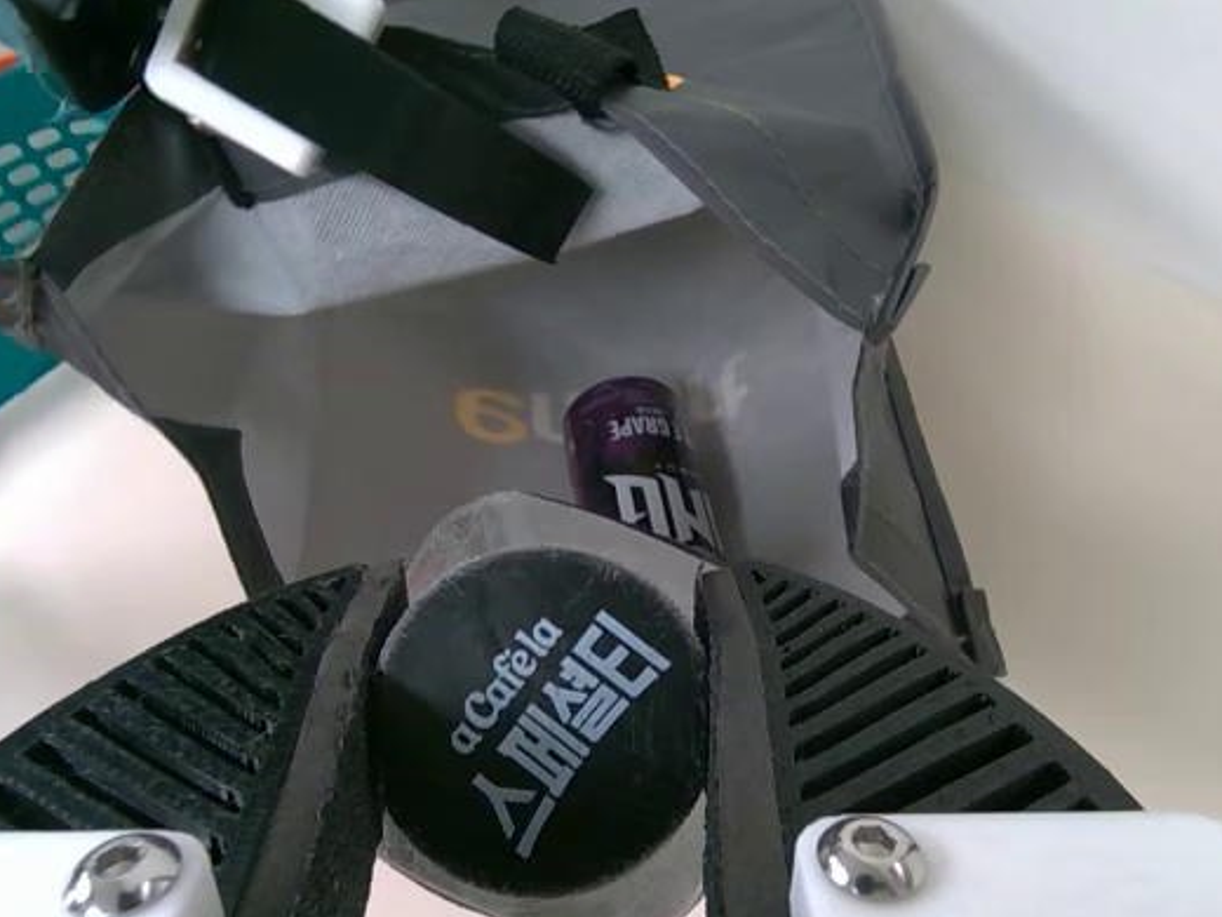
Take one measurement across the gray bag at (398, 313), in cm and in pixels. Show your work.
Actual size ≈ 21.0 cm
Edges: (1, 313), (901, 313)
Apparent size = 901 − 1 = 900 px
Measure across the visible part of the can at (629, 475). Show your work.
Actual size ≈ 5.0 cm
Edges: (573, 490), (692, 460)
Apparent size = √((692 − 573)² + (490 − 460)²) = 123 px
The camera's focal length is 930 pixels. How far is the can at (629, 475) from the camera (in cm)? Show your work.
Depth = focal length × actual size / apparent size = 930 × 5.0 / 123 = 37.8 cm
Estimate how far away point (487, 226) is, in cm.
21.7
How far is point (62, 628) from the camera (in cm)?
47.5
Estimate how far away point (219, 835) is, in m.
0.07
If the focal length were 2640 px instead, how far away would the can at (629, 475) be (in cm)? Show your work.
Depth = focal length × actual size / apparent size = 2640 × 5.0 / 123 = 107.3 cm
